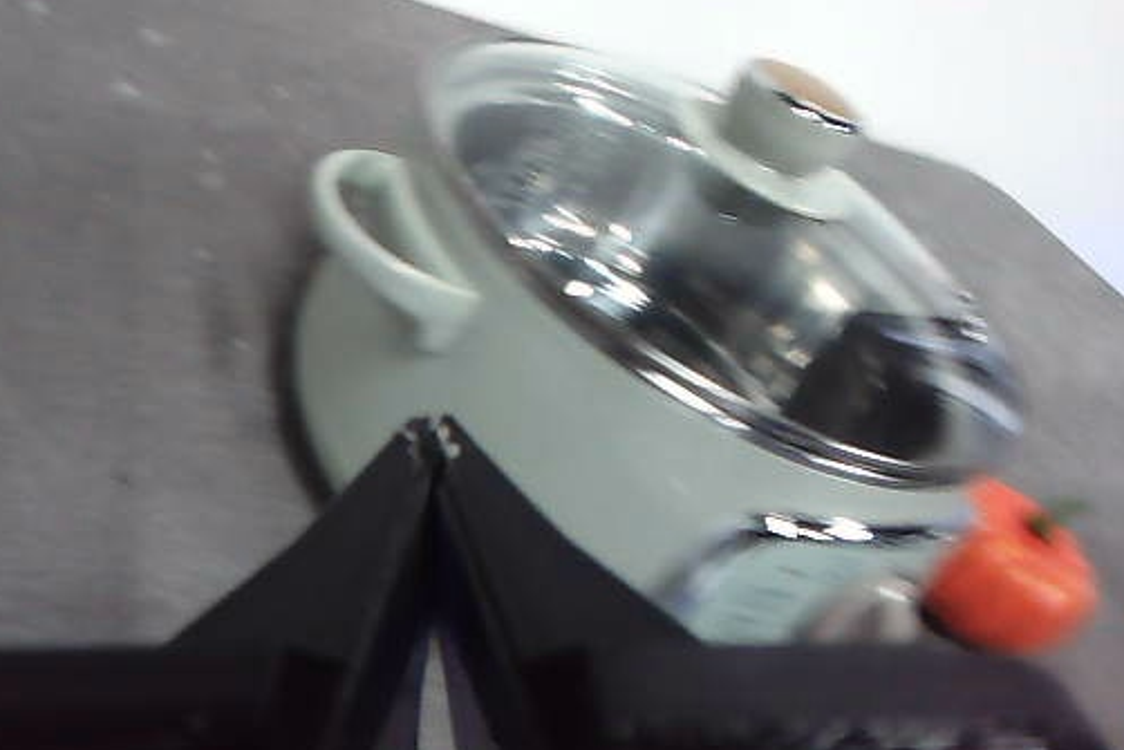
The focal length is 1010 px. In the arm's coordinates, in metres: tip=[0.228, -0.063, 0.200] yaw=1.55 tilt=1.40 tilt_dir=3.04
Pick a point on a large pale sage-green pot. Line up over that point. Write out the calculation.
Large pale sage-green pot: at (529, 404)
Spot straight below the gripper: below the image
Offset right in the image ≈ 0.066 m
Offset up in the image ≈ 0.126 m
Image right, in the arm's axes = (cos(yaw), sin(yaw)) = (cos(1.55), sin(1.55)) = (0.021, 1.000)
Image up, in the arm's axes = (-sin(yaw), cos(yaw)) = (-1.000, 0.021)
Move = offset right · image right + offset up · image up = 0.066 · (0.021, 1.000) + 0.126 · (-1.000, 0.021) = (-0.125, 0.069) m
Goal = tip + move = (0.228, -0.063) + (-0.125, 0.069) = (0.103, 0.006) m
Length of the move = √((-0.125)² + 0.069²) = 0.143 m
Already lined up (within 0.02 m)? 0.143 ≥ 0.02, so no
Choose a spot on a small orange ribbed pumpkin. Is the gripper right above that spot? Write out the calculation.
Small orange ribbed pumpkin: at (1013, 574)
Spot straight below the gripper: below the image
Offset right in the image ≈ 0.338 m
Offset up in the image ≈ 0.205 m
Image right, in the arm's axes = (cos(yaw), sin(yaw)) = (cos(1.55), sin(1.55)) = (0.021, 1.000)
Image up, in the arm's axes = (-sin(yaw), cos(yaw)) = (-1.000, 0.021)
Move = offset right · image right + offset up · image up = 0.338 · (0.021, 1.000) + 0.205 · (-1.000, 0.021) = (-0.198, 0.342) m
Goal = tip + move = (0.228, -0.063) + (-0.198, 0.342) = (0.030, 0.279) m
Length of the move = √((-0.198)² + 0.342²) = 0.395 m
Lined up (within 0.02 m)? 0.395 ≥ 0.02, so no
